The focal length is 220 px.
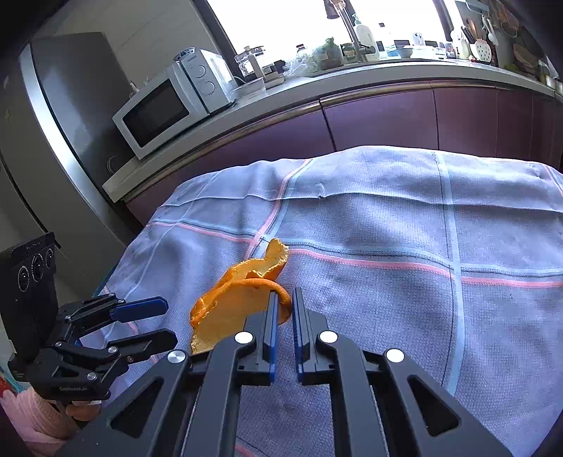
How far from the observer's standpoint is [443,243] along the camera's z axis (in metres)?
0.12

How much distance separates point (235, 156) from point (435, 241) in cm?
53.1

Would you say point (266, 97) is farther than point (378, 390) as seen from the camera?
Yes

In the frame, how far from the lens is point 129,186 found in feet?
1.89

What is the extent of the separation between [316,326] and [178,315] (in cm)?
14.2

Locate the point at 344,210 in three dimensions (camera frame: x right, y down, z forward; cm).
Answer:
(5.2, -2.8, 17.9)

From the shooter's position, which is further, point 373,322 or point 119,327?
point 119,327

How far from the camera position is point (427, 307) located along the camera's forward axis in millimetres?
103

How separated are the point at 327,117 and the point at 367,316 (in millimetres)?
506

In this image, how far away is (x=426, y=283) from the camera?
111 mm

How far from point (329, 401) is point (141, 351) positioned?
0.401 ft

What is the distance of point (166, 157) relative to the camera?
52.7cm

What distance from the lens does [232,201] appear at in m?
0.27

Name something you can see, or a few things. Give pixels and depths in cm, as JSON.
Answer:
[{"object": "orange peel", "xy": [236, 302], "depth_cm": 13.2}, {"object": "white microwave", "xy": [158, 113], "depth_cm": 58.8}]

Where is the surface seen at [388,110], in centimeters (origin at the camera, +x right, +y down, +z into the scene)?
(27.6, -34.8, 44.1)

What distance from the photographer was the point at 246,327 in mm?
90

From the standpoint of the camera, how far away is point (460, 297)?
9.7 cm

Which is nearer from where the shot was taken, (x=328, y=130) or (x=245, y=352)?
(x=245, y=352)
